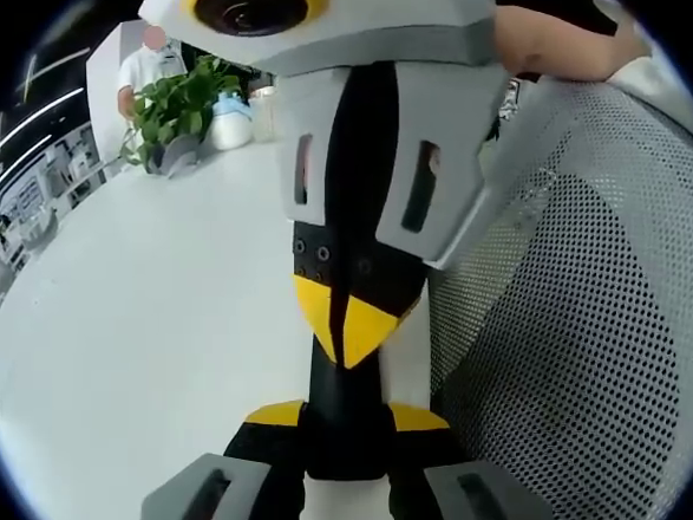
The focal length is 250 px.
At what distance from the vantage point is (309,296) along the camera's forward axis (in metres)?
0.111

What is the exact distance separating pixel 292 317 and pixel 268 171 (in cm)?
29.3

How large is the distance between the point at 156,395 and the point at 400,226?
0.190 m

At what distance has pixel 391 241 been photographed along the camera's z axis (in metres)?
0.080

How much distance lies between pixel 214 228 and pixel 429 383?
0.882 ft

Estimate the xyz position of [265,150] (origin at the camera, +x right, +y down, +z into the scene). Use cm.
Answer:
(-17.4, -23.7, 48.2)

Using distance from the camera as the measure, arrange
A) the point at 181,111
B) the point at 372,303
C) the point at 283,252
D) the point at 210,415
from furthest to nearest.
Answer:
the point at 181,111 → the point at 283,252 → the point at 210,415 → the point at 372,303

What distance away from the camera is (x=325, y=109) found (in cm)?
7.7

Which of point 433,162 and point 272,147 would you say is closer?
point 433,162

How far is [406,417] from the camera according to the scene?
0.085m

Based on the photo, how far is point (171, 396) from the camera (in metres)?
0.121

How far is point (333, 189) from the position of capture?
0.297 feet

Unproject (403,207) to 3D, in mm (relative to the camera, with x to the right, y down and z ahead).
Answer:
(17, -16, 75)

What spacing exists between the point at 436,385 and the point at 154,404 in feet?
0.652

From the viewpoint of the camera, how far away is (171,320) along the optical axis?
0.167 meters

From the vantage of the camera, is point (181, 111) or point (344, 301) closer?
point (344, 301)

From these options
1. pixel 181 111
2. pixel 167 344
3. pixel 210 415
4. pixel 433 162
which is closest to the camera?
pixel 433 162

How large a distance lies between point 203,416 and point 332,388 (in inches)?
3.50

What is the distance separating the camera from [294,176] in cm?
9.5

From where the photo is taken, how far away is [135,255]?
9.16 inches

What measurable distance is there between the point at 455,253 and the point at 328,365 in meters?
0.093

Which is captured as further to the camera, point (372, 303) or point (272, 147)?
point (272, 147)

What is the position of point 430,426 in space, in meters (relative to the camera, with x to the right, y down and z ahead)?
(0.033, 0.063, 0.077)
